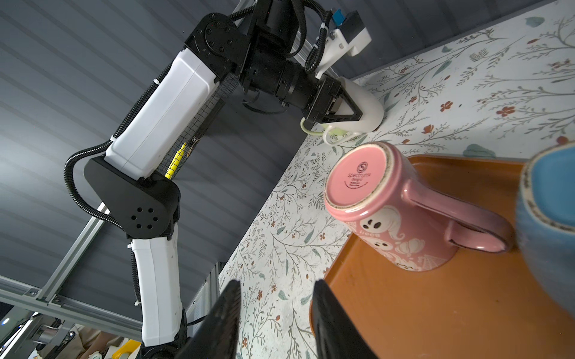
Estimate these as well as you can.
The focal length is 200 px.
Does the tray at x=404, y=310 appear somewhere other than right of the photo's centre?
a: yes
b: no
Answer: b
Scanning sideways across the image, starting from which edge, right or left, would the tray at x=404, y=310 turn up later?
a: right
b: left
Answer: b
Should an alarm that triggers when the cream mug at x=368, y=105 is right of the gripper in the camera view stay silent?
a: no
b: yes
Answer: a
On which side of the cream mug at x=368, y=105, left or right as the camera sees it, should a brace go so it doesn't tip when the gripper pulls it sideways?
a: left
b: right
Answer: a
